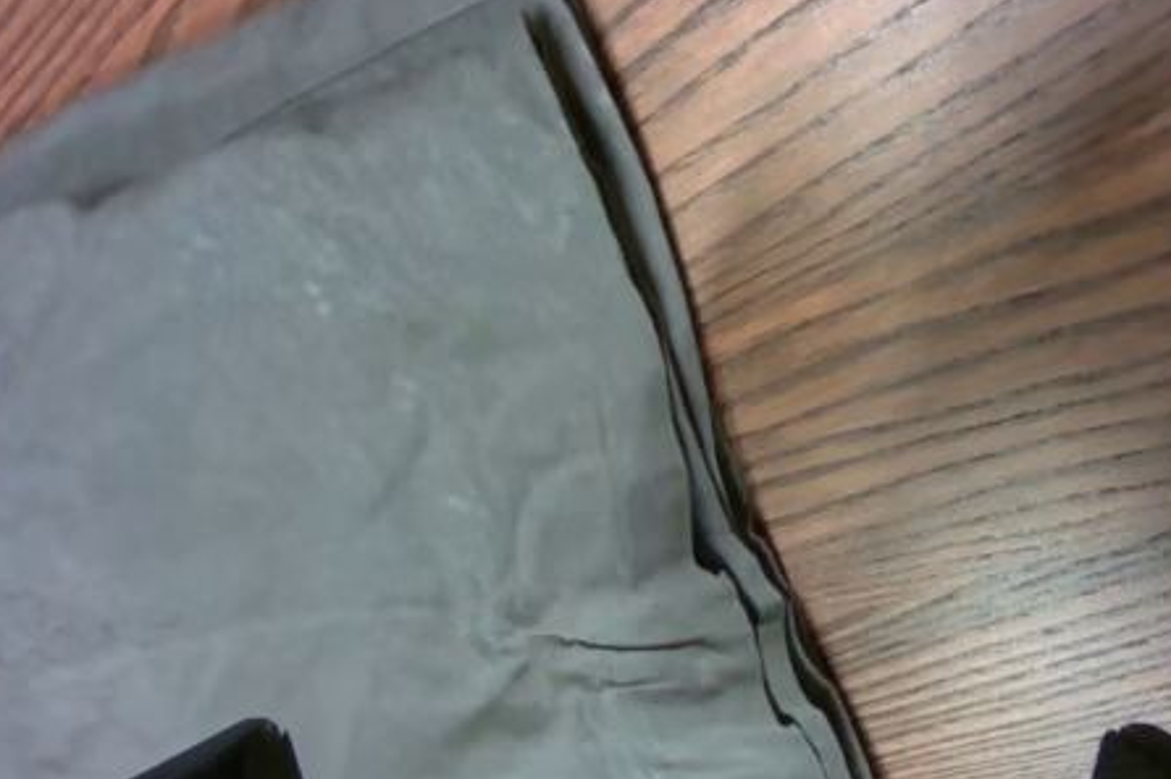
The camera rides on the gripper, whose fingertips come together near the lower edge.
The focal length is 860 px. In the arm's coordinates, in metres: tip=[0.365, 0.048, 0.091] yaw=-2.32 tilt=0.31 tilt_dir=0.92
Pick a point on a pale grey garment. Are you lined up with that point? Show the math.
Pale grey garment: pixel (324, 494)
Spot straight below the gripper: (839, 425)
Error right in the image ≈ -0.142 m
Error up in the image ≈ -0.042 m
Image right, in the arm's axes = (cos(yaw), sin(yaw)) = (cos(-2.32), sin(-2.32)) = (-0.681, -0.732)
Image up, in the arm's axes = (-sin(yaw), cos(yaw)) = (0.732, -0.681)
Move = error right · image right + error up · image up = -0.142 · (-0.681, -0.732) + (-0.042) · (0.732, -0.681) = (0.066, 0.133) m
Target = tip + move = (0.365, 0.048) + (0.066, 0.133) = (0.431, 0.181) m
Length of the move = √(0.066² + 0.133²) = 0.148 m
Lined up (within 0.02 m)? 0.148 ≥ 0.02, so no
